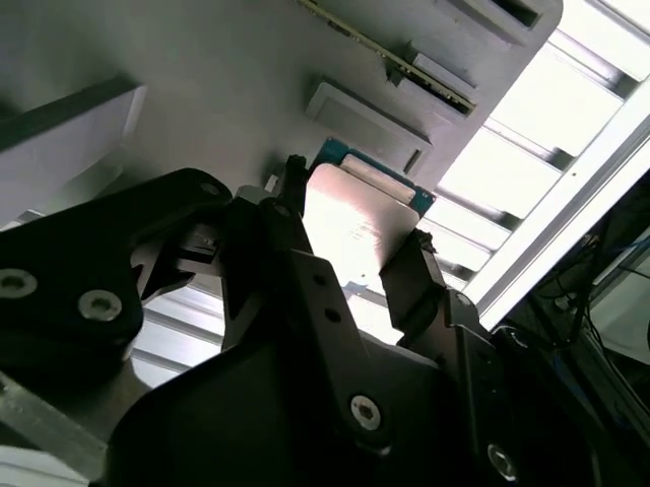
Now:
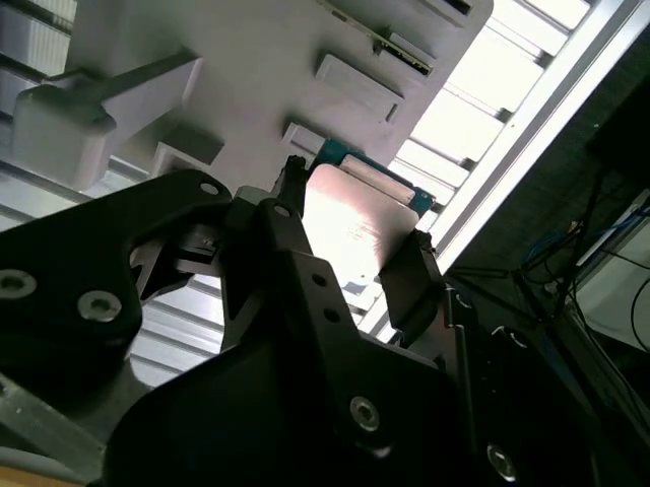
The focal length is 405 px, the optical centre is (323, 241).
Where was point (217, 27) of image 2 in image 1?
[166, 45]
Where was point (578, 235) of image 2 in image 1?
[594, 251]
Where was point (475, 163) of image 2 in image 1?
[520, 221]
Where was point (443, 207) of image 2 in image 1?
[475, 273]
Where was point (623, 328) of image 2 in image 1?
[637, 345]
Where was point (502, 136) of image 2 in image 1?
[558, 187]
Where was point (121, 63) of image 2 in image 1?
[35, 94]
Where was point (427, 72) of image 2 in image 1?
[467, 110]
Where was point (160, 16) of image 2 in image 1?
[84, 29]
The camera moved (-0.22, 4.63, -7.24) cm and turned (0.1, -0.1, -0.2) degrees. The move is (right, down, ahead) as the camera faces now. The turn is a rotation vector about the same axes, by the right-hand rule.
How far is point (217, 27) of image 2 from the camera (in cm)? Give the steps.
Same point in image 1: (166, 45)
Lens distortion: small
Corrected for the turn = (166, 45) rotated by (-0.1, 0.1, 0.2) degrees = (168, 45)
Disparity in x = 168 − 217 = -49 px
Pixels from centre = 168 − 323 = -155 px
Depth = (focal length × move right − pixels from centre × move ahead) / disparity = (405 × (-0.22) − (-155) × (-7.24)) / (-49) = (-89.1 − 1122.2) / (-49) = -1211.3 / (-49) = 24.7 cm
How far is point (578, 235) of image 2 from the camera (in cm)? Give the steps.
Same point in image 1: (594, 251)
Lens distortion: small
Corrected for the turn = (594, 251) rotated by (-0.1, 0.1, 0.2) degrees = (595, 253)
Disparity in y = 253 − 235 = 18 px
Pixels from centre = 253 − 241 = 12 px
Depth = (focal length × move down − pixels from centre × move ahead) / disparity = (405 × 4.63 − 12 × (-7.24)) / 18 = (1875.15 − (-86.88)) / 18 = 1962.03 / 18 = 109.0 cm
